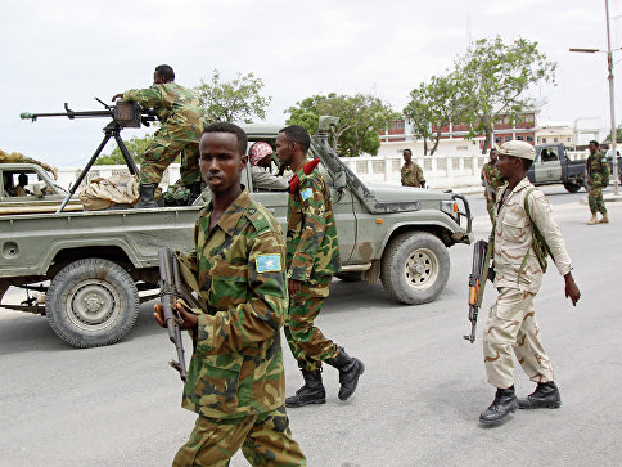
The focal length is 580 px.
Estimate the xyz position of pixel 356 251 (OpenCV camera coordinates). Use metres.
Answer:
(0.48, 0.19, 6.16)

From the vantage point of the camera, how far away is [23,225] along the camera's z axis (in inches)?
200

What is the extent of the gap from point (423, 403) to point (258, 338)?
219 centimetres

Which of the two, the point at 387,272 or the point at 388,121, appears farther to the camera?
the point at 388,121

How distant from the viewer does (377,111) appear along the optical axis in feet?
156

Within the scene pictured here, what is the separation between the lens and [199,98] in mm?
5848

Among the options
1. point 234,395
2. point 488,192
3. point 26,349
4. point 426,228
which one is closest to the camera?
point 234,395

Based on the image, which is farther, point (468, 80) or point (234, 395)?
point (468, 80)

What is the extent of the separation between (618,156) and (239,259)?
1122 inches

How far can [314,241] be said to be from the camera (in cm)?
357

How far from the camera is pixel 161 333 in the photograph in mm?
5720

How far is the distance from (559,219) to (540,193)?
39.7 ft

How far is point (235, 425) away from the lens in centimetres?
205

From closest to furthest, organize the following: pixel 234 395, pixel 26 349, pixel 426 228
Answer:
pixel 234 395, pixel 26 349, pixel 426 228

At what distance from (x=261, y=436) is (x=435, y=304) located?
4.64 metres

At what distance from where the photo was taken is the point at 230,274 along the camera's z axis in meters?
2.02

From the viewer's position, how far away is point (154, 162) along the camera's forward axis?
18.0 ft

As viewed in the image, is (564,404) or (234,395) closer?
(234,395)

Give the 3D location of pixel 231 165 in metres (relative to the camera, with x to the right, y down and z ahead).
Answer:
(-0.28, -0.24, 2.07)

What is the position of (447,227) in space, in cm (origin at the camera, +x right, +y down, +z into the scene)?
(155, -7, 657)

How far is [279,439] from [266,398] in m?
0.18

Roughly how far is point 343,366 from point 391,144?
2653 inches

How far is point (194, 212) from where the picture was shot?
5.52m
